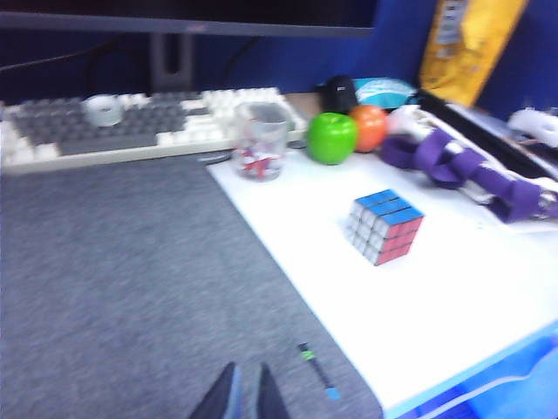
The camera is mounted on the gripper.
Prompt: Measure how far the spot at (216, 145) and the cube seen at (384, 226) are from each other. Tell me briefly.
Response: Around 28.5 cm, point to point.

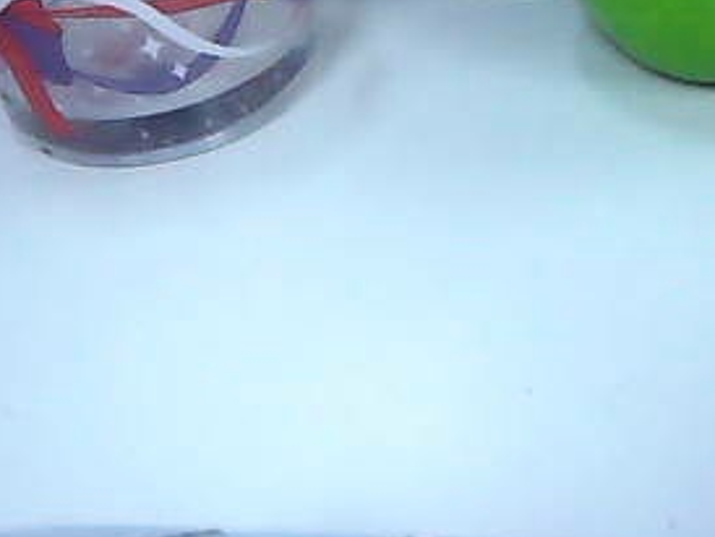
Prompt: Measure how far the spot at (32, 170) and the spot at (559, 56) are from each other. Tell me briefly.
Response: Around 11.8 cm, point to point.

